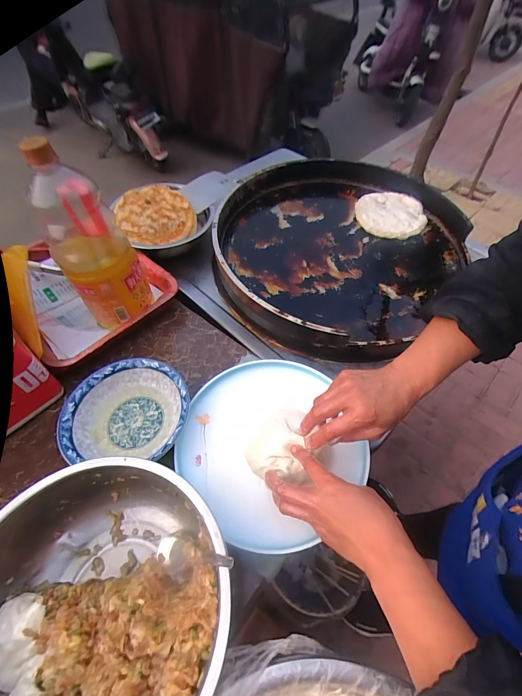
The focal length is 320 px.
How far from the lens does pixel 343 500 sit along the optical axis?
0.328 meters

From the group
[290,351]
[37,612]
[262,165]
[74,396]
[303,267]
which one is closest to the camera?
[37,612]

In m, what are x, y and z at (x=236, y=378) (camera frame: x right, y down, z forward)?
(-0.038, 0.047, 0.504)

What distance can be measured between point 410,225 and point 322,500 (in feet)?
2.181

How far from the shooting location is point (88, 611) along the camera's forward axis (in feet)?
1.084

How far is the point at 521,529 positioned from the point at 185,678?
35.1 centimetres

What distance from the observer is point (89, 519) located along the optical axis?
0.407m

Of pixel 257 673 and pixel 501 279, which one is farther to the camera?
pixel 501 279

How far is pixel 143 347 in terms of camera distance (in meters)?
0.583

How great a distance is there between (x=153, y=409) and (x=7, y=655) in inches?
11.18

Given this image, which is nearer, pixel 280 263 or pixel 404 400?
pixel 404 400

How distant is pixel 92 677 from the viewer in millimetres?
306

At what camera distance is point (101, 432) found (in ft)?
1.570

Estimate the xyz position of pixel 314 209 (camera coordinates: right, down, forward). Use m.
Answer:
(0.131, -0.339, 0.793)

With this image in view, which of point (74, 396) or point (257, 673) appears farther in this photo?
point (74, 396)

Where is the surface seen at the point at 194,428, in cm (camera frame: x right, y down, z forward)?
(-9.7, 11.7, 47.0)

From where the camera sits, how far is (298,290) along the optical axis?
64.6cm

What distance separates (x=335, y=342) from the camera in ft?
1.789

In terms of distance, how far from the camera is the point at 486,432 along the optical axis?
1276mm

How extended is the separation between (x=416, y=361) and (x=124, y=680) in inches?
16.67

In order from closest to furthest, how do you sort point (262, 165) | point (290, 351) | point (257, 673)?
point (257, 673)
point (290, 351)
point (262, 165)

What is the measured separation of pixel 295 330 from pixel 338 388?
187 millimetres

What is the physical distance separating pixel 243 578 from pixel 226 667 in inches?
3.77
